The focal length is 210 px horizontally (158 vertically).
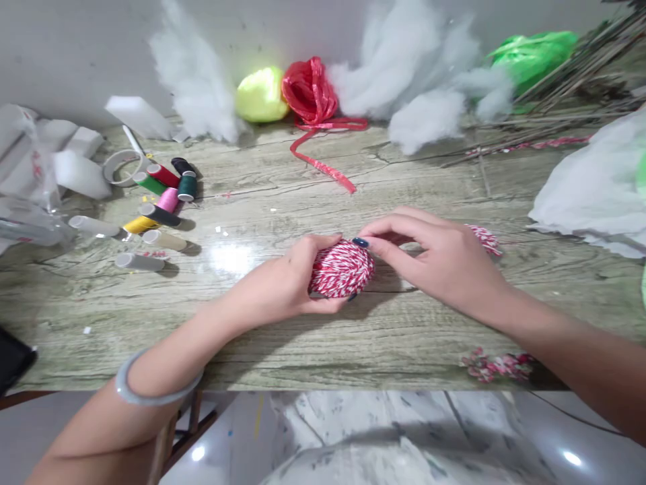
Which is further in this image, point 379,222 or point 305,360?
point 305,360

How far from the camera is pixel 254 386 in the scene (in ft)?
0.719

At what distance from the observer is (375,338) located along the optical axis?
0.232 meters

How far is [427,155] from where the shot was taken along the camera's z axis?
320 mm

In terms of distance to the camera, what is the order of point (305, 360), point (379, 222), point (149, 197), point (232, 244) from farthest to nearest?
1. point (149, 197)
2. point (232, 244)
3. point (305, 360)
4. point (379, 222)

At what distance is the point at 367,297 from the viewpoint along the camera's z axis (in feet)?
0.815

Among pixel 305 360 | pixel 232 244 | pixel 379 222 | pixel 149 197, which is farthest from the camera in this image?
pixel 149 197

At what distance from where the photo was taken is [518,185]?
29.6 cm

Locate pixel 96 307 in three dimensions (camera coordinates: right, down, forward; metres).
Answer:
(-0.307, 0.116, 0.257)

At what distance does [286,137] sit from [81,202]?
38.1cm

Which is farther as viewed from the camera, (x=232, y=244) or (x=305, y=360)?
(x=232, y=244)

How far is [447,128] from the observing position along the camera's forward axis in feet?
0.854

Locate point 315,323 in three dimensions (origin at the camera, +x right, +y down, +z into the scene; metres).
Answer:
(-0.009, 0.121, 0.240)

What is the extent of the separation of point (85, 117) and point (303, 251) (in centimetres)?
59.1

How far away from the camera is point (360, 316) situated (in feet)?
0.797

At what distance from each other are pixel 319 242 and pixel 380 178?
19.4 centimetres

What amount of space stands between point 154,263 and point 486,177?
18.78 inches

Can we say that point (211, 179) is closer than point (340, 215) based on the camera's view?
No

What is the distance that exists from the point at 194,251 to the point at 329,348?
0.770 feet

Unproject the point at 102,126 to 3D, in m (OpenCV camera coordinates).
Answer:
(-0.441, -0.308, 0.375)

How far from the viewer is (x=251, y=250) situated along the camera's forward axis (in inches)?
10.90

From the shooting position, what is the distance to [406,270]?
0.171 metres

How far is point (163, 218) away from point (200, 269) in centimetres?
10.6
